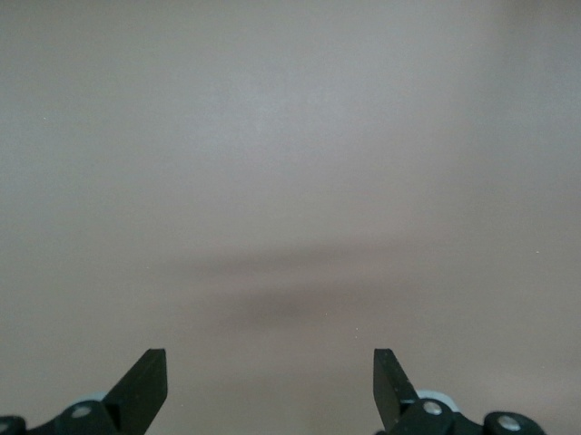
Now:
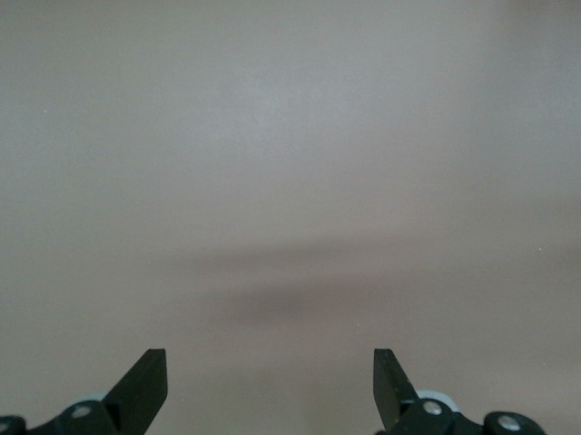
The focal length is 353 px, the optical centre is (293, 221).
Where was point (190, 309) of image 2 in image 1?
[189, 314]
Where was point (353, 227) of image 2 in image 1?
[351, 231]
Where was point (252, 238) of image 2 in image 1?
[251, 242]
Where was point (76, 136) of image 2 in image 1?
[75, 143]
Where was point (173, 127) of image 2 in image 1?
[171, 133]
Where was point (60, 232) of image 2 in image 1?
[59, 238]
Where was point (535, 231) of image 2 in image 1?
[532, 232]
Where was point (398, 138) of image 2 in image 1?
[394, 141]
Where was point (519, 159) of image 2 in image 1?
[515, 160]
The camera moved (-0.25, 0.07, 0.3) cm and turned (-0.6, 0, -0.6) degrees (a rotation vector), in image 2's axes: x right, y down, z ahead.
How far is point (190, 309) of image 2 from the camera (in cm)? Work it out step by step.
In image 1: (189, 314)
Lens distortion: small
Without the rotation = (189, 314) rotated by (0.6, 0, 0.6) degrees = (188, 309)
Disparity in x = 188 - 190 = -2 px, too small to triangulate
Depth by eye ≈ 60.4 cm
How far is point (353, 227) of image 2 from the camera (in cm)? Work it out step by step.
In image 1: (351, 231)
Lens distortion: small
Without the rotation = (351, 231) rotated by (0.6, 0, 0.6) degrees = (351, 228)
Disparity in x = 351 - 353 = -2 px, too small to triangulate
Depth by eye ≈ 58.8 cm
